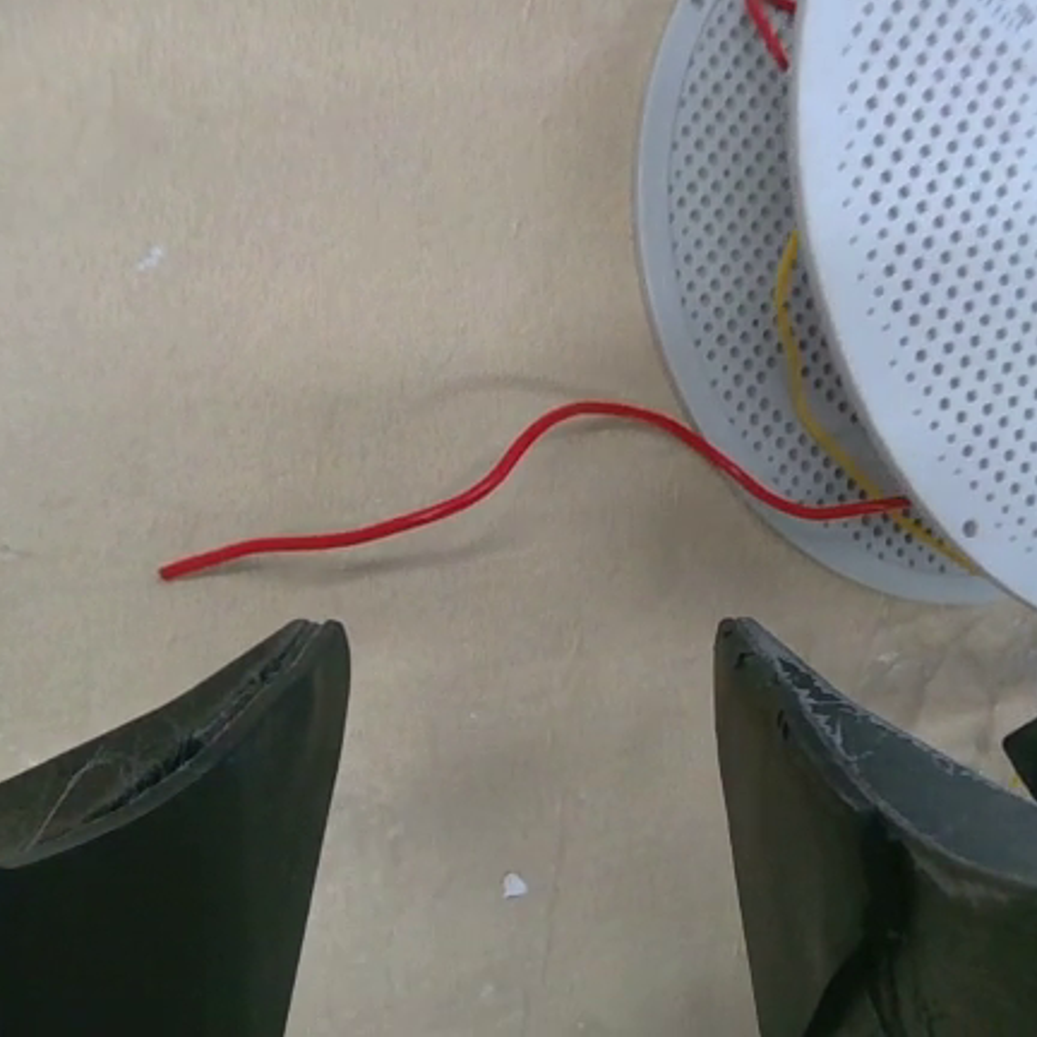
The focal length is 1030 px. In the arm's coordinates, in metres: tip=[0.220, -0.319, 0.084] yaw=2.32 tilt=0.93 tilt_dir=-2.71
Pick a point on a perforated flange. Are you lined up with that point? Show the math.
Perforated flange: pixel (711, 150)
Where the gripper would land, going straight down: (405, 598)
Offset right in the picture ≈ 0.071 m
Offset up in the picture ≈ 0.104 m
Picture right, in the arm's axes = (cos(yaw), sin(yaw)) = (cos(2.32), sin(2.32)) = (-0.681, 0.732)
Picture up, in the arm's axes = (-sin(yaw), cos(yaw)) = (-0.732, -0.681)
Move = offset right · picture right + offset up · picture up = 0.071 · (-0.681, 0.732) + 0.104 · (-0.732, -0.681) = (-0.124, -0.019) m
New position = tip + move = (0.220, -0.319) + (-0.124, -0.019) = (0.096, -0.338) m
Distance to move = √((-0.124)² + (-0.019)²) = 0.125 m
Lined up (within 0.02 m)? 0.125 ≥ 0.02, so no
